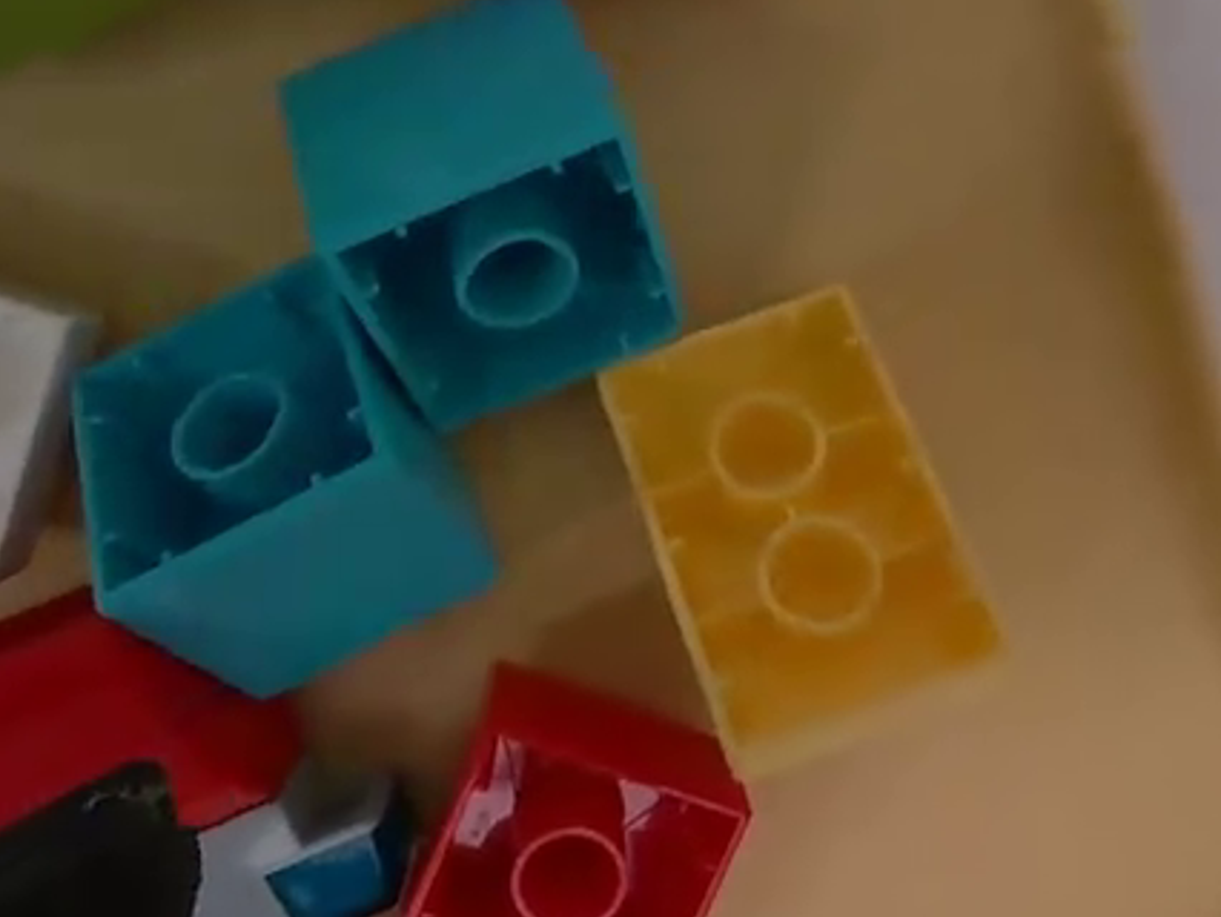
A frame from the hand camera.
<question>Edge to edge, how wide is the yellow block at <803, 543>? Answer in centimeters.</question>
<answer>around 3.2 cm</answer>
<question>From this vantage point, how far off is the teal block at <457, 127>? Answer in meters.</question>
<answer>around 0.111 m</answer>
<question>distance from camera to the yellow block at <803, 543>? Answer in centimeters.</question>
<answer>around 12.5 cm</answer>
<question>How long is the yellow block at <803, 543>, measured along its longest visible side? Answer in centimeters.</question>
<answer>around 4.8 cm</answer>
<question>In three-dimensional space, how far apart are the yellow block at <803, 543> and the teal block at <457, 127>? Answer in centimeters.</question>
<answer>around 5.7 cm</answer>
